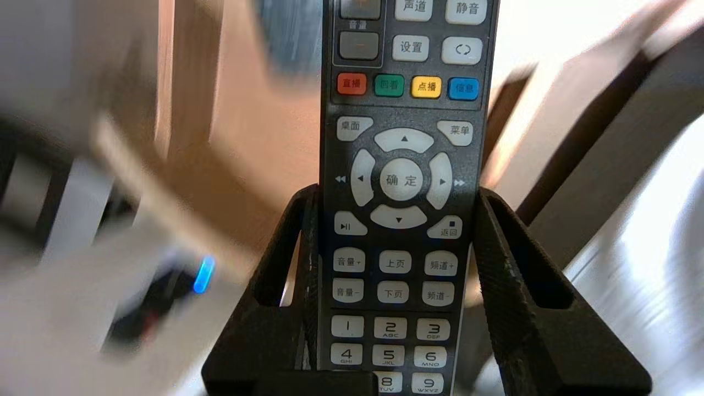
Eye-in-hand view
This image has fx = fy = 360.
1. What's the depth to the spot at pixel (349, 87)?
approx. 9.5 centimetres
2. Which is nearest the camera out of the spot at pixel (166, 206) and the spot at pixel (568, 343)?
the spot at pixel (568, 343)
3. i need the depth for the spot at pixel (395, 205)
approx. 10.2 centimetres
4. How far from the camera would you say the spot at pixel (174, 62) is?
approx. 28.2 centimetres
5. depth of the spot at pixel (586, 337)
approx. 6.3 centimetres
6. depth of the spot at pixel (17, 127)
approx. 43.0 centimetres
